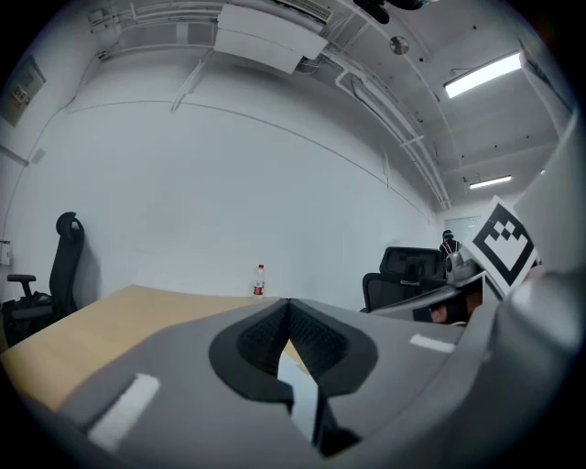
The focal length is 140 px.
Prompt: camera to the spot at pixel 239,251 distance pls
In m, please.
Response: 0.854

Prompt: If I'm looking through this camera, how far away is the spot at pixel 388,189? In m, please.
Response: 1.804

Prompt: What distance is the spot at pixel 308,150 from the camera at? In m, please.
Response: 1.171

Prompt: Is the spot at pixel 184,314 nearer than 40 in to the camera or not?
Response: yes

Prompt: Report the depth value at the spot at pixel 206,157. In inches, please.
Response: 31.1

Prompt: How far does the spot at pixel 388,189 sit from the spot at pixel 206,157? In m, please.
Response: 2.310

